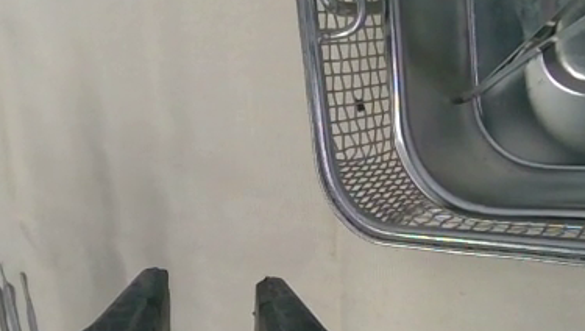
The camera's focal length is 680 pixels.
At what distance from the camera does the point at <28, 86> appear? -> ~45.3 cm
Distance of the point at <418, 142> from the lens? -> ~22.6 cm
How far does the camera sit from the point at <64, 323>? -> ~48.7 cm
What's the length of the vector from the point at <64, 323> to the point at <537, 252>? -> ~39.5 cm
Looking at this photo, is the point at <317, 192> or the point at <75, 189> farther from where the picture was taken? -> the point at <75, 189>
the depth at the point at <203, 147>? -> ~35.3 cm
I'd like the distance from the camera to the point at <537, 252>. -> ~18.4 cm
